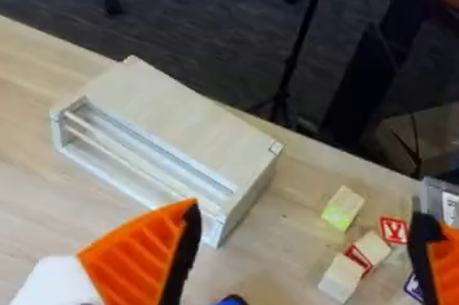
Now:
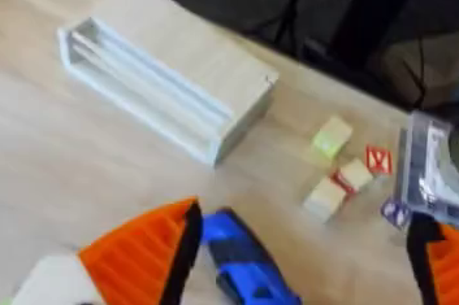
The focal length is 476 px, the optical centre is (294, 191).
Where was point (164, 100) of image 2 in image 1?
[162, 178]
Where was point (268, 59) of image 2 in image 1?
[270, 130]
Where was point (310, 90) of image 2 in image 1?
[314, 161]
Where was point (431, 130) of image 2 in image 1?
[445, 195]
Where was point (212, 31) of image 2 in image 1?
[212, 106]
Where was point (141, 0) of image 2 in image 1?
[137, 77]
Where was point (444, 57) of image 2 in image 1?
[434, 129]
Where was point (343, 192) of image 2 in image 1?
[361, 268]
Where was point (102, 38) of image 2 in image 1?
[95, 116]
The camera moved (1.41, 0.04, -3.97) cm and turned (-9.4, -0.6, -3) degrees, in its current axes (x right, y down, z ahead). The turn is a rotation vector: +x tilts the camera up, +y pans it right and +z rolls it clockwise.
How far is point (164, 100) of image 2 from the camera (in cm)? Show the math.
Match in image 1: (162, 178)
Lens distortion: small
With the camera's turn undone = (162, 178) rotated by (9.4, 0.6, 3) degrees = (168, 92)
Disparity in y = 92 - 100 = -8 px, too small to triangulate
Depth by eye: about 47.9 cm
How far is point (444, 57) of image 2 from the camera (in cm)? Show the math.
Match in image 1: (434, 129)
Lens distortion: small
With the camera's turn undone = (434, 129) rotated by (9.4, 0.6, 3) degrees = (450, 55)
Disparity in x = 450 - 444 = 6 px, too small to triangulate
Depth by eye: about 187.1 cm
